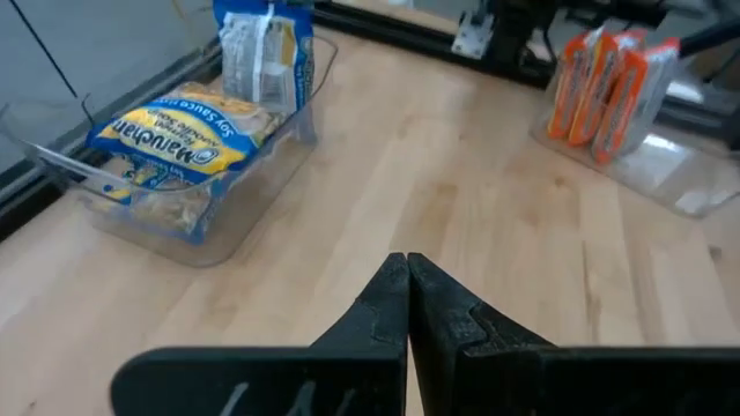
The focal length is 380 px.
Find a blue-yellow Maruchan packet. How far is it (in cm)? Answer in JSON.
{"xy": [189, 139], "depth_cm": 29.4}
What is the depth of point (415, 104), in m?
0.522
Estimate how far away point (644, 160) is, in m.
0.499
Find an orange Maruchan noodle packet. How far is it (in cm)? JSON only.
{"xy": [645, 76], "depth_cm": 41.5}
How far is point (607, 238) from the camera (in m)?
0.398
